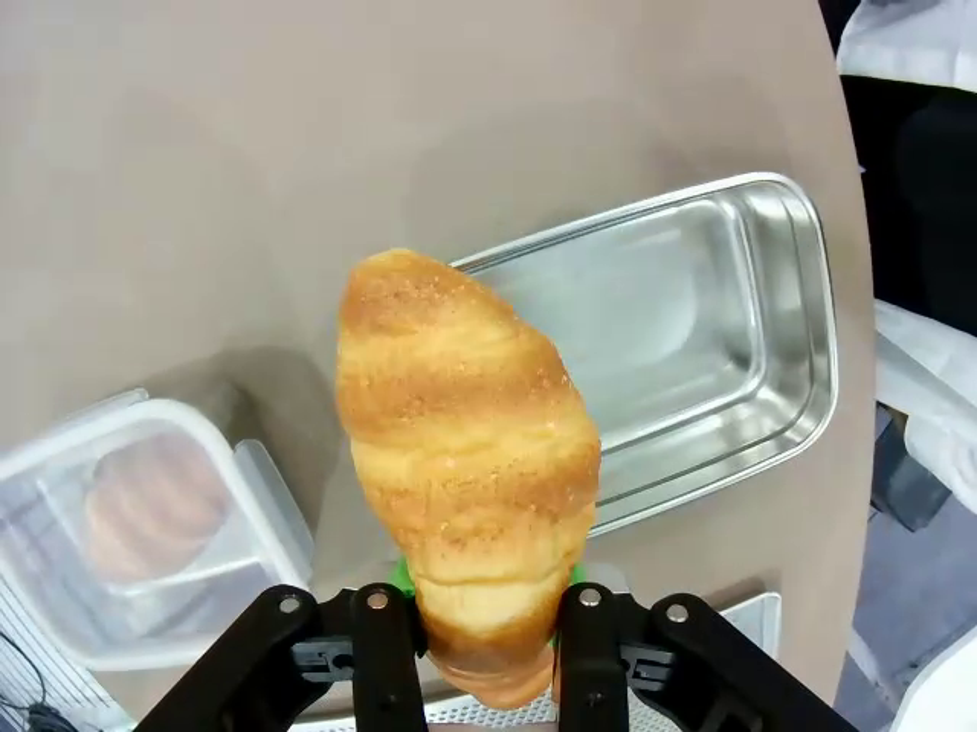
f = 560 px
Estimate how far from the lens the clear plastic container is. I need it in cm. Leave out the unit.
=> 23.5
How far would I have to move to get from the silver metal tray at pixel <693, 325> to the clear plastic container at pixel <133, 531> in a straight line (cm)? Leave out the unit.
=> 29.9
